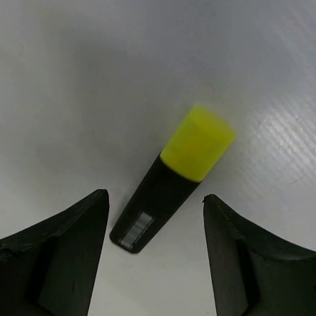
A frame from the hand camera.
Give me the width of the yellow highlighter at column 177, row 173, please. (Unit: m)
0.026
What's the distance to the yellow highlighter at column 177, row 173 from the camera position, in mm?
149
